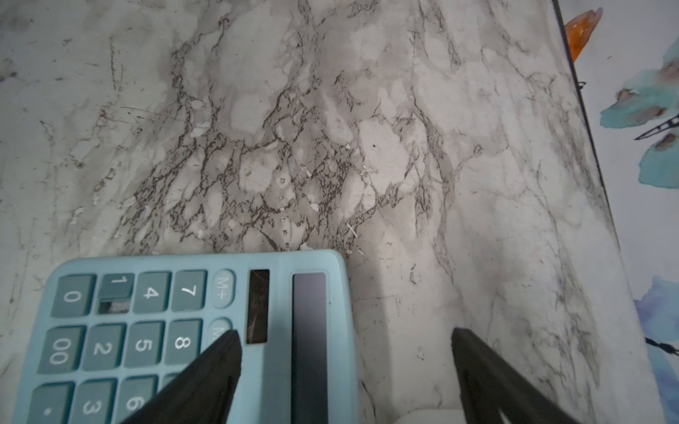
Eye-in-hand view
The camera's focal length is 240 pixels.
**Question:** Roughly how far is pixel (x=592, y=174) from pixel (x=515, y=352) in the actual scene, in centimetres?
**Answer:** ~19.9 cm.

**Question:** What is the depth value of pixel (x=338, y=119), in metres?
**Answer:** ~0.184 m.

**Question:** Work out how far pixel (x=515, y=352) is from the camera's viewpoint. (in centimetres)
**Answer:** ~17.5 cm.

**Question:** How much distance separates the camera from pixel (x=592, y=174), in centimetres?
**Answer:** ~24.5 cm.

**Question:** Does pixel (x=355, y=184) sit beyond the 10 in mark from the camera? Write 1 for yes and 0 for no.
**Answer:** 0

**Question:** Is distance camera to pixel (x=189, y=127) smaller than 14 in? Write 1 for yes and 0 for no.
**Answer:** 1

